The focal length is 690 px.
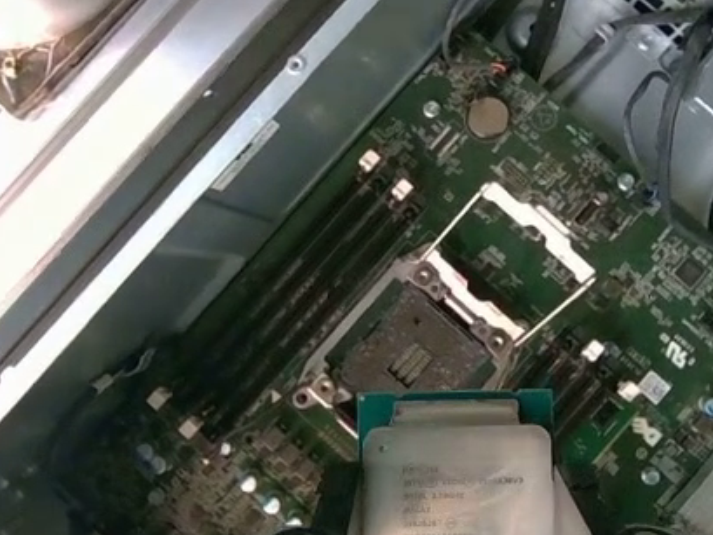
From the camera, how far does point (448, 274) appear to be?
32.1cm

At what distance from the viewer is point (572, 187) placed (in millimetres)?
326

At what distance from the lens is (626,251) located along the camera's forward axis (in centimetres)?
32.3

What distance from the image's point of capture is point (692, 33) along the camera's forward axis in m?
0.26

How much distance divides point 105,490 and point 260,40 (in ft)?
0.82

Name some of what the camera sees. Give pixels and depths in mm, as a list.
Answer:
- cpu (454, 504): 157 mm

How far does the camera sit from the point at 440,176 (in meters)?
0.33

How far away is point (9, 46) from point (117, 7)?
5.8 cm

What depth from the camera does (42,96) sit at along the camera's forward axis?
1.220 ft

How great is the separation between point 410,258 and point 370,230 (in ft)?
0.08

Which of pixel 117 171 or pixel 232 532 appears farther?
pixel 117 171

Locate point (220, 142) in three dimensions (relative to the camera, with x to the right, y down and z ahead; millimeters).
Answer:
(-37, -34, 191)

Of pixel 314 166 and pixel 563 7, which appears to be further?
pixel 563 7

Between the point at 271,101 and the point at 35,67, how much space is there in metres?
0.24

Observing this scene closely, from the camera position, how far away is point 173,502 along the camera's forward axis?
0.35 m

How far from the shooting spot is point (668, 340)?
321 millimetres

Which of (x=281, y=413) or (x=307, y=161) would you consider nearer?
(x=307, y=161)

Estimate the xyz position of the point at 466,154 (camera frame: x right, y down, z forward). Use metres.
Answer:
(0.054, -0.055, 0.332)
